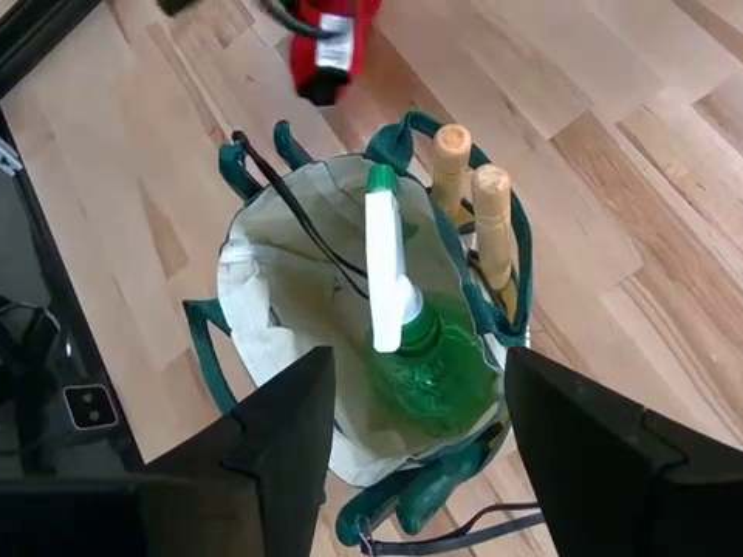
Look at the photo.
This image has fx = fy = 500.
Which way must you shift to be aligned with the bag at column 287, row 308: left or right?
left
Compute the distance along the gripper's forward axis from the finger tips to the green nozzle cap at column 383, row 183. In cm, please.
14.9 cm
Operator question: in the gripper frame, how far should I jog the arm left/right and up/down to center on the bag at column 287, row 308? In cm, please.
left by 7.0 cm; down by 7.3 cm
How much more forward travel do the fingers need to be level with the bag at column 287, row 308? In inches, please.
7.6 in
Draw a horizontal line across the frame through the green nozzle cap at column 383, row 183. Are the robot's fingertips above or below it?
below
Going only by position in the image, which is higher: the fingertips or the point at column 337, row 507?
the fingertips
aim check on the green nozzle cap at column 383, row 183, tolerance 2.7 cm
yes
